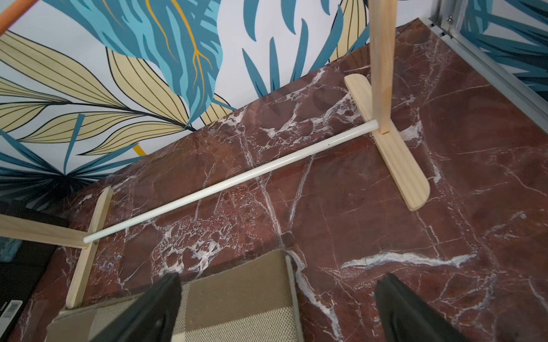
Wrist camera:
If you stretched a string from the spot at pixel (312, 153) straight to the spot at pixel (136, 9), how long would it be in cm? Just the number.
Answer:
32.5
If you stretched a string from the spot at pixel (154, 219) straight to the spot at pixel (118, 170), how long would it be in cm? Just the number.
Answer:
23.0
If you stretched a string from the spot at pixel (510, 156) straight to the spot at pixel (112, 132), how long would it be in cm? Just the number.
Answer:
66.2
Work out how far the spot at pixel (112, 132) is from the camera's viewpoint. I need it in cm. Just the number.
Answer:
46.9
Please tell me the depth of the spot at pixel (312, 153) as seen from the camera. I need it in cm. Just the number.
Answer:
31.6
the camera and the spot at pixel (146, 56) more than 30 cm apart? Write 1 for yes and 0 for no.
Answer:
1
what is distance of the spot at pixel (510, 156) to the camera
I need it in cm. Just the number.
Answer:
23.2
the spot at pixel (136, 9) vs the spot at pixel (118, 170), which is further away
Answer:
spot at pixel (118, 170)
